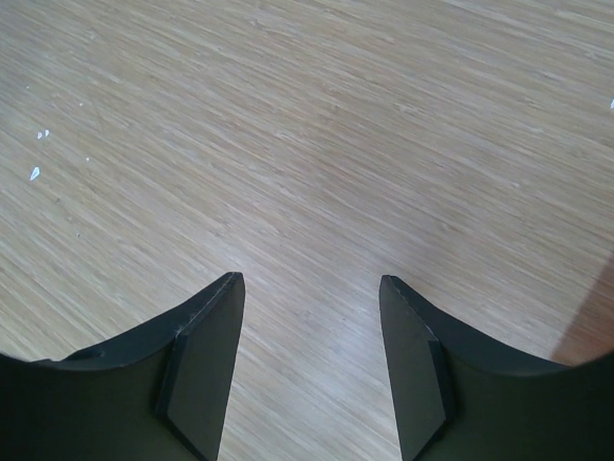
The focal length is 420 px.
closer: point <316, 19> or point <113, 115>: point <316, 19>
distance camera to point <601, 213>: 274 millimeters
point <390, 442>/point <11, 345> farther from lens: point <11, 345>
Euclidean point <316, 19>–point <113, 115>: 220 millimeters
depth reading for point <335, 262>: 331 millimeters
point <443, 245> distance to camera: 306 millimeters
